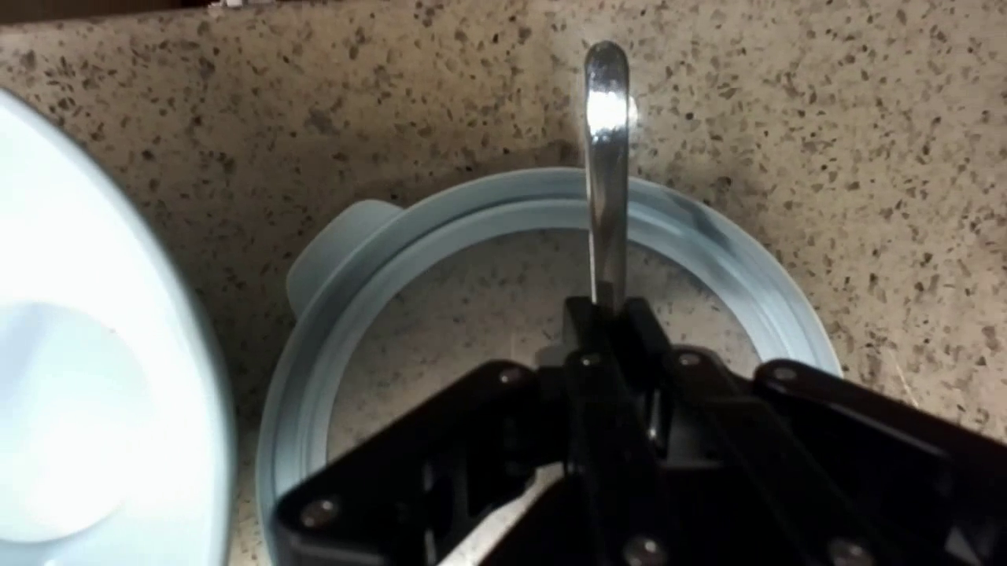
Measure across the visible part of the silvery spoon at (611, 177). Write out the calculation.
Actual size ~ 1.1 cm
Edges: (587, 177), (627, 177)
Apparent size = 627 - 587 = 40 px
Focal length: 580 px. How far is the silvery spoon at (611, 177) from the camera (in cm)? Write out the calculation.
Depth = focal length * actual size / apparent size = 580 * 1.1 / 40 = 15.9 cm
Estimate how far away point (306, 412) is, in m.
0.181
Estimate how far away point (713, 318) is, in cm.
19.7
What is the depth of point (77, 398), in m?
0.182
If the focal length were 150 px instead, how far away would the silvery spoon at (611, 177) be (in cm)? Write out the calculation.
Depth = focal length * actual size / apparent size = 150 * 1.1 / 40 = 4.1 cm
